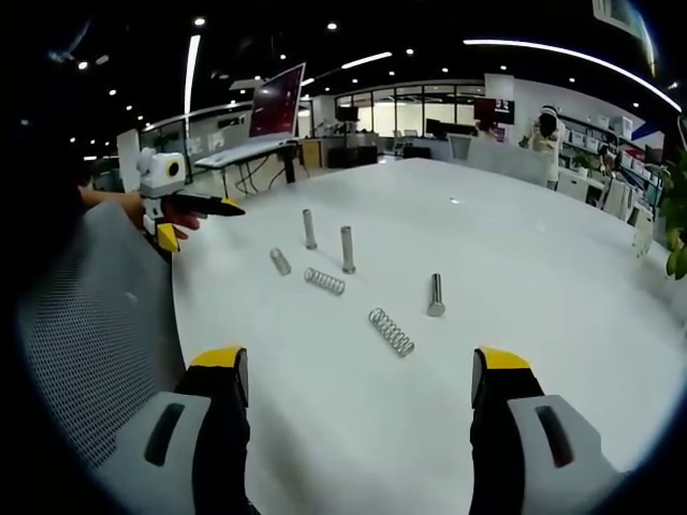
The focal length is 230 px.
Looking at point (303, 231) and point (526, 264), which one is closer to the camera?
point (526, 264)

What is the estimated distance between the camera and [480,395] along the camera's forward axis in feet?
0.229

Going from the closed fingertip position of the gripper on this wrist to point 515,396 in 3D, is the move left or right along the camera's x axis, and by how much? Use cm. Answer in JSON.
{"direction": "right", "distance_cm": 5.4}

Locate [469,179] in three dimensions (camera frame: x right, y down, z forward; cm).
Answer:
(43.2, -27.2, 73.3)

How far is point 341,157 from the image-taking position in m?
5.113

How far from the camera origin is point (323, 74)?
4.236 meters

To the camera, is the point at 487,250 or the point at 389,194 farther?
the point at 389,194

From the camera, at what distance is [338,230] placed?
1.276ft

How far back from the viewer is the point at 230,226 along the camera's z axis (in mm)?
439

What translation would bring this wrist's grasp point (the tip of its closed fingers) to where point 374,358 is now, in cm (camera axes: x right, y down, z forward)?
(1.4, 2.5, 4.7)

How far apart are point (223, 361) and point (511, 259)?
0.357 metres

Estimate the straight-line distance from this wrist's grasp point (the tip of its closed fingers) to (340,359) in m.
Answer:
0.056

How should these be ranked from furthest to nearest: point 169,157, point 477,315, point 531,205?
point 531,205
point 169,157
point 477,315

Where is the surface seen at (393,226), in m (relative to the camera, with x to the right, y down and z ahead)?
(0.071, -0.046, 0.388)

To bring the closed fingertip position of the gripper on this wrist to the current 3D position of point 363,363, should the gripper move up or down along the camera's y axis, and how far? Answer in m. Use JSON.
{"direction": "down", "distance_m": 0.027}

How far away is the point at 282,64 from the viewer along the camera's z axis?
3.526 meters

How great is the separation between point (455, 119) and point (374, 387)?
5693 mm

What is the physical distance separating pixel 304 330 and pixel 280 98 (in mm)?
689

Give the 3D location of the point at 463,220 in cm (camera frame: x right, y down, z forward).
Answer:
(21.6, -6.4, 40.6)

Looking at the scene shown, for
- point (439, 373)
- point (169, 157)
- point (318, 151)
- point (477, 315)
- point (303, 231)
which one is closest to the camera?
point (439, 373)

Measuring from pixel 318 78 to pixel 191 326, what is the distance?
6.392 metres

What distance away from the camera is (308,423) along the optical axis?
124mm

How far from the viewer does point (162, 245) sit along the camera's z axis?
206 millimetres

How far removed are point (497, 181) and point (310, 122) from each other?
235.63 inches

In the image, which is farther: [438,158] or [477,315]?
[438,158]

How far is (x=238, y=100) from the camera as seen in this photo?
4172 mm

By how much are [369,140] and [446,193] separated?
557.7 cm
